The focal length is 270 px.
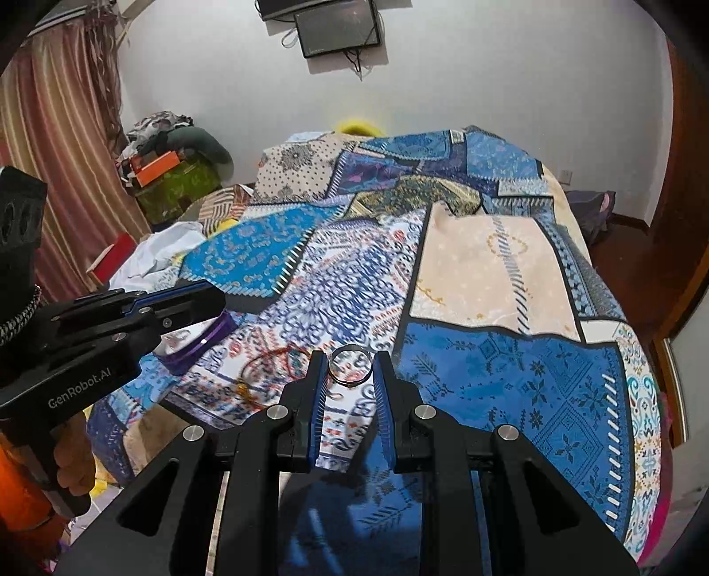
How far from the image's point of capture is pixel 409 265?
262mm

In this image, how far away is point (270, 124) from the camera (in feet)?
4.490

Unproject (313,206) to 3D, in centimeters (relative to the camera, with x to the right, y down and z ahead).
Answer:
(-6.1, -16.7, 51.1)

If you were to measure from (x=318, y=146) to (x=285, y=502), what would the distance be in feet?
2.422

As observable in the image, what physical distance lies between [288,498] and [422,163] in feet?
2.389

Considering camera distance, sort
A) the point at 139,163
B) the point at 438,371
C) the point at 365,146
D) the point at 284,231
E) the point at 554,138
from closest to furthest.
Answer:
the point at 438,371
the point at 284,231
the point at 365,146
the point at 554,138
the point at 139,163

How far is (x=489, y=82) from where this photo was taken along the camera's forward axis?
0.912 metres

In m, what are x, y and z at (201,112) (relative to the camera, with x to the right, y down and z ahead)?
(-0.948, -1.195, 1.334)

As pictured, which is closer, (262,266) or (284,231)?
(262,266)

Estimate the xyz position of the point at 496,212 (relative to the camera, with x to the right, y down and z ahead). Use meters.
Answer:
(0.267, -0.143, 0.418)

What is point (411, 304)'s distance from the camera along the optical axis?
0.224 metres

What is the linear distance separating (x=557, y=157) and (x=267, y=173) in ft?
4.996

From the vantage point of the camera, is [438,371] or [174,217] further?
[174,217]

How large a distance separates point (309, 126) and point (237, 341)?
59.03 inches

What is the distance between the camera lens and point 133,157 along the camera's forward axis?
1183 millimetres

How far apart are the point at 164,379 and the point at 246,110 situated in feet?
5.414

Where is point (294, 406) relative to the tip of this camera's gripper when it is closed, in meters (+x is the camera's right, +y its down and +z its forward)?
(-0.018, 0.001, -0.046)

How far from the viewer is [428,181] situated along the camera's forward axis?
1.566ft

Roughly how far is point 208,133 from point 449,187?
159.0 cm

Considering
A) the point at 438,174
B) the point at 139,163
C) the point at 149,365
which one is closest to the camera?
the point at 149,365

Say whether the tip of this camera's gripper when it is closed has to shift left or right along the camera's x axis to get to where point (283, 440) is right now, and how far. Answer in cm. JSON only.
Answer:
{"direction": "left", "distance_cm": 1.9}

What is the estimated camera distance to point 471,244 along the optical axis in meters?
0.291

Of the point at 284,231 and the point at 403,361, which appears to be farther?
the point at 284,231

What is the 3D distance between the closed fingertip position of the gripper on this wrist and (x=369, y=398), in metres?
0.053

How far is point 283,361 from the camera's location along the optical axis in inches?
8.09

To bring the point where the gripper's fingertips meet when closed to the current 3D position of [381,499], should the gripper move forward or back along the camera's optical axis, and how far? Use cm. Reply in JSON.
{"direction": "back", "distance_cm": 2.7}

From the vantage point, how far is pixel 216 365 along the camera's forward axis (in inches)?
8.38
